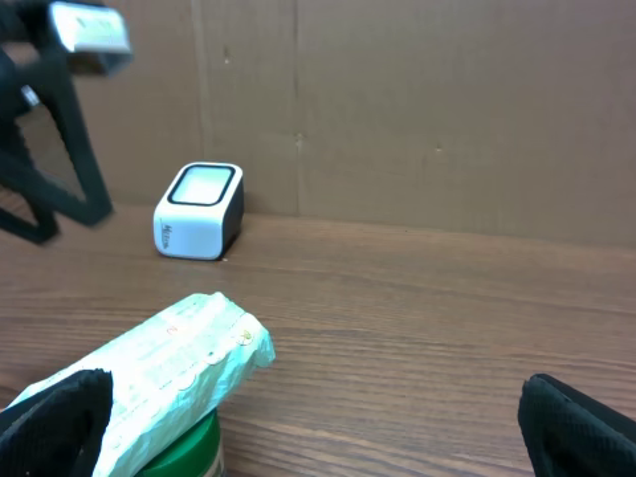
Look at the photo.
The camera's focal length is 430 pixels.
Quick sanity check: the point at x=437, y=158 more than 0.37 m out from the camera? Yes
Give the depth of the point at x=351, y=445 relative to the camera. [m] 0.29
Let me know the depth of the point at x=312, y=69. [m] 0.57
the depth at the point at x=608, y=154 (m)? 0.53
Is the point at x=383, y=123 nearer than 0.76 m to the camera or not? Yes
If I'm looking through this camera, how far away is the point at x=117, y=278 (m)? 0.49
Check whether the distance from the camera to the point at x=239, y=28 exceeds 0.3 m. Yes
